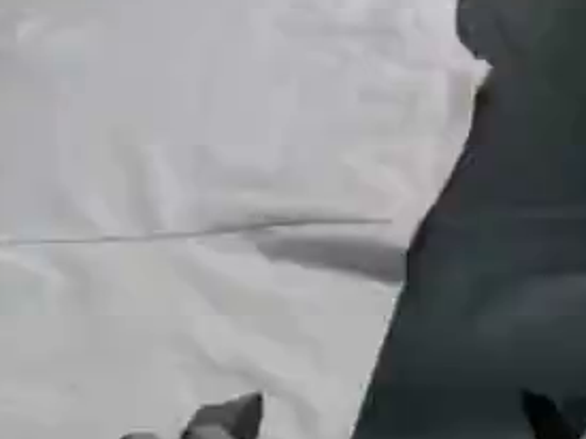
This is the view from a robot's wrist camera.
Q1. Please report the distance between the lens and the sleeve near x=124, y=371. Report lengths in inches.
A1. Approximately 10.9 inches

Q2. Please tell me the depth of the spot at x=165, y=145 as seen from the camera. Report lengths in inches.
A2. Approximately 14.7 inches

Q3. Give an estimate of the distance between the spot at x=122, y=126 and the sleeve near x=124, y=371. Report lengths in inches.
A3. Approximately 6.3 inches

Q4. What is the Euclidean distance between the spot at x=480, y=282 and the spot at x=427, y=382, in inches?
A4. Approximately 2.3 inches

